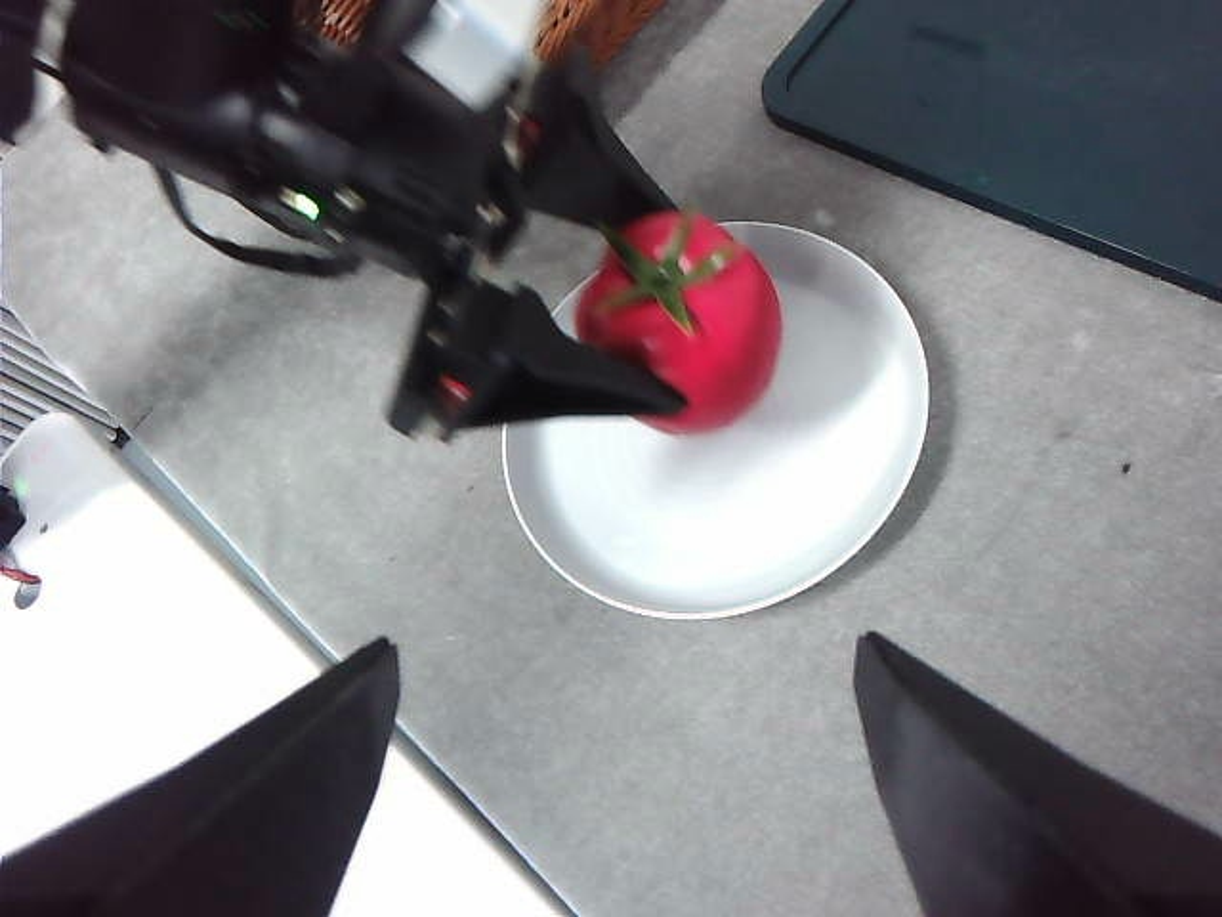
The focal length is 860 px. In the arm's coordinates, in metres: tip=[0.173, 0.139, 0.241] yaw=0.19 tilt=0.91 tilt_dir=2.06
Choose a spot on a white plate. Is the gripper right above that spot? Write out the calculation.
White plate: at (718, 524)
Spot straight below the gripper: (848, 814)
Gap right in the image ≈ -0.038 m
Gap up in the image ≈ 0.112 m
Image right, in the arm's axes = (cos(yaw), sin(yaw)) = (cos(0.19), sin(0.19)) = (0.982, 0.189)
Image up, in the arm's axes = (-sin(yaw), cos(yaw)) = (-0.189, 0.982)
Move = gap right × image right + gap up × image up = -0.038 × (0.982, 0.189) + 0.112 × (-0.189, 0.982) = (-0.058, 0.103) m
Goal = tip + move = (0.173, 0.139) + (-0.058, 0.103) = (0.115, 0.242) m
Length of the move = √((-0.058)² + 0.103²) = 0.118 m
Lined up (within 0.02 m)? 0.118 ≥ 0.02, so no
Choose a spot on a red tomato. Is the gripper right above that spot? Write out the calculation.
Red tomato: at (680, 300)
Spot straight below the gripper: (848, 814)
Gap right in the image ≈ -0.024 m
Gap up in the image ≈ 0.153 m
Image right, in the arm's axes = (cos(yaw), sin(yaw)) = (cos(0.19), sin(0.19)) = (0.982, 0.189)
Image up, in the arm's axes = (-sin(yaw), cos(yaw)) = (-0.189, 0.982)
Move = gap right × image right + gap up × image up = -0.024 × (0.982, 0.189) + 0.153 × (-0.189, 0.982) = (-0.052, 0.146) m
Goal = tip + move = (0.173, 0.139) + (-0.052, 0.146) = (0.121, 0.285) m
Length of the move = √((-0.052)² + 0.146²) = 0.155 m
Lined up (within 0.02 m)? 0.155 ≥ 0.02, so no
